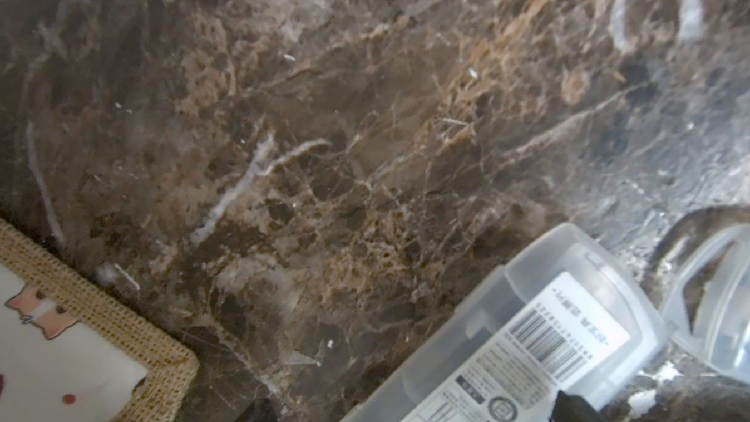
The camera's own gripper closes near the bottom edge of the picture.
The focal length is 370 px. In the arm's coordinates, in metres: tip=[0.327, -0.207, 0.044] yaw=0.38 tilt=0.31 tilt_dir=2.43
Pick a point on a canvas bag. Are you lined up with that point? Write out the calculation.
Canvas bag: at (13, 336)
Where the gripper would land: (424, 378)
Error right in the picture ≈ -0.139 m
Error up in the picture ≈ 0.004 m
Picture right, in the arm's axes = (cos(yaw), sin(yaw)) = (cos(0.38), sin(0.38)) = (0.929, 0.371)
Picture up, in the arm's axes = (-sin(yaw), cos(yaw)) = (-0.371, 0.929)
Move = error right × picture right + error up × picture up = -0.139 × (0.929, 0.371) + 0.004 × (-0.371, 0.929) = (-0.131, -0.048) m
New position = tip + move = (0.327, -0.207) + (-0.131, -0.048) = (0.196, -0.255) m
Distance to move = √((-0.131)² + (-0.048)²) = 0.140 m
Lined up (within 0.02 m)? 0.140 ≥ 0.02, so no
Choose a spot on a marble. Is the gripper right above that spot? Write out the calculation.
Marble: at (406, 75)
Where the gripper would land: (424, 378)
Error right in the picture ≈ -0.007 m
Error up in the picture ≈ 0.082 m
Picture right, in the arm's axes = (cos(yaw), sin(yaw)) = (cos(0.38), sin(0.38)) = (0.929, 0.371)
Picture up, in the arm's axes = (-sin(yaw), cos(yaw)) = (-0.371, 0.929)
Move = error right × picture right + error up × picture up = -0.007 × (0.929, 0.371) + 0.082 × (-0.371, 0.929) = (-0.037, 0.074) m
New position = tip + move = (0.327, -0.207) + (-0.037, 0.074) = (0.290, -0.133) m
Distance to move = √((-0.037)² + 0.074²) = 0.083 m
Lined up (within 0.02 m)? 0.083 ≥ 0.02, so no
